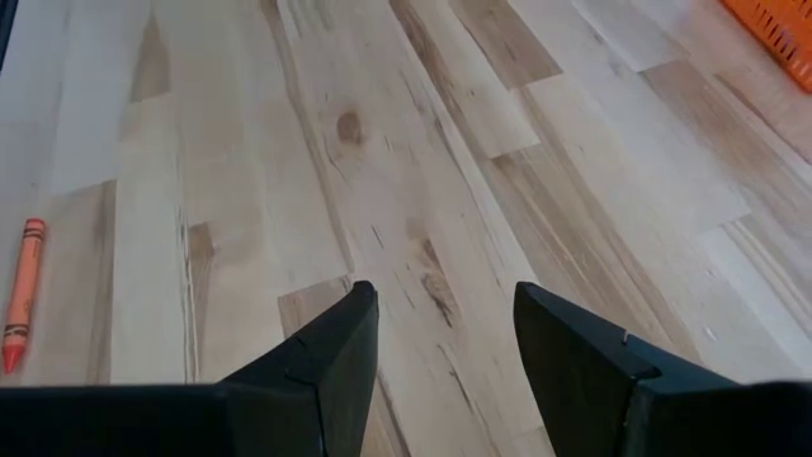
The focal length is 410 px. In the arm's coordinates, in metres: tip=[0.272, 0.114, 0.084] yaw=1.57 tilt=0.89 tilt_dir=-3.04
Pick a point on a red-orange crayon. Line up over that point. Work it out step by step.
Red-orange crayon: pixel (18, 321)
Spot straight below the gripper: (462, 370)
Gap right in the image ≈ -0.232 m
Gap up in the image ≈ 0.025 m
Image right, in the arm's axes = (cos(yaw), sin(yaw)) = (cos(1.57), sin(1.57)) = (0.001, 1.000)
Image up, in the arm's axes = (-sin(yaw), cos(yaw)) = (-1.000, 0.001)
Move = gap right × image right + gap up × image up = -0.232 × (0.001, 1.000) + 0.025 × (-1.000, 0.001) = (-0.025, -0.232) m
Goal = tip + move = (0.272, 0.114) + (-0.025, -0.232) = (0.247, -0.118) m
Length of the move = √((-0.025)² + (-0.232)²) = 0.233 m
Lined up before the move (within 0.02 m)? 0.233 ≥ 0.02, so no
